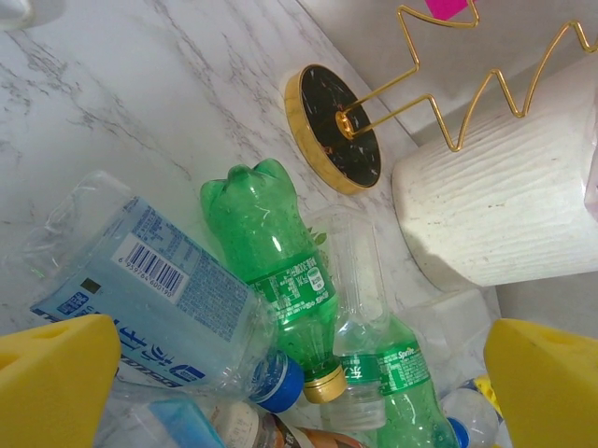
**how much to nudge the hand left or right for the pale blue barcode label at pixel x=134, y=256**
left: 6.9 cm

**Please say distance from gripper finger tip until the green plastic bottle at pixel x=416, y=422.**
roughly 23.9 cm

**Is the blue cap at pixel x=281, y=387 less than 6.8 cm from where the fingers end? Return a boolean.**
false

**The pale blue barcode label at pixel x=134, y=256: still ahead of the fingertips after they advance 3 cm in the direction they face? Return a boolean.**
true

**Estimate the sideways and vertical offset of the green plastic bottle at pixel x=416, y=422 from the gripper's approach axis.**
right: 8.8 cm / down: 19.9 cm

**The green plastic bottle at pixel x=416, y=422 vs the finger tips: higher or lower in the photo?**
lower

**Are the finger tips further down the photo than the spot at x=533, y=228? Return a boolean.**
true

